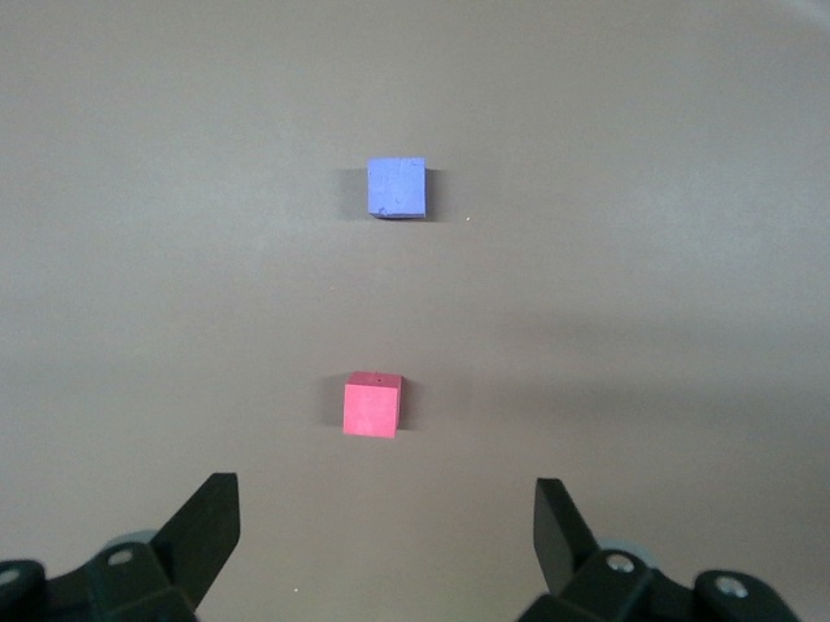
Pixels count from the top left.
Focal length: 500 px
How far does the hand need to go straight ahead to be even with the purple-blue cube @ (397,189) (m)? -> ~0.391 m
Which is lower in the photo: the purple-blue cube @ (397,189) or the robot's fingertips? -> The robot's fingertips
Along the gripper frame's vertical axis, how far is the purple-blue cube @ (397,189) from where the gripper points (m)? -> Up: 0.165 m
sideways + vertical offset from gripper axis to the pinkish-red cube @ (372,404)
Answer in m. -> Left: 0.043 m, then down: 0.073 m
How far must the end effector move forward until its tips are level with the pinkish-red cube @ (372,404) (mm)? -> ~399 mm
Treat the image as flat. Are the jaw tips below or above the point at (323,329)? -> Below
